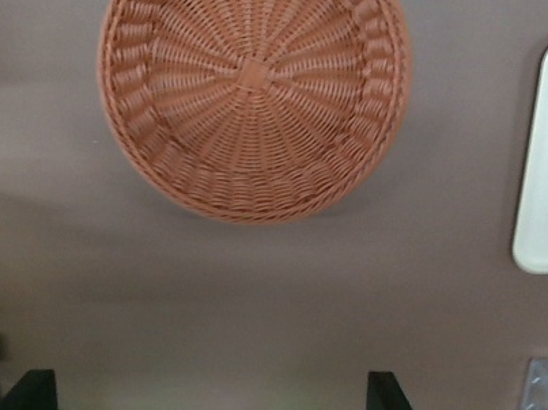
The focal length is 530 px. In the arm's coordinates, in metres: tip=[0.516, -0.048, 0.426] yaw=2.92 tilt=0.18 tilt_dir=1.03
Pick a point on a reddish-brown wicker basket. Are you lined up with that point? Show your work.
Reddish-brown wicker basket: at (256, 67)
Spot straight below the gripper: (263, 128)
Gap right in the image: about -0.008 m
Gap up in the image: about 0.062 m
Image right, in the arm's axes = (cos(yaw), sin(yaw)) = (cos(2.92), sin(2.92)) = (-0.976, 0.220)
Image up, in the arm's axes = (-sin(yaw), cos(yaw)) = (-0.220, -0.976)
Move = gap right * image right + gap up * image up = -0.008 * (-0.976, 0.220) + 0.062 * (-0.220, -0.976) = (-0.006, -0.062) m
Goal = tip + move = (0.516, -0.048) + (-0.006, -0.062) = (0.510, -0.110) m
Length of the move = sqrt((-0.006)^2 + (-0.062)^2) = 0.062 m
Lined up (within 0.02 m)? 0.062 >= 0.02, so no
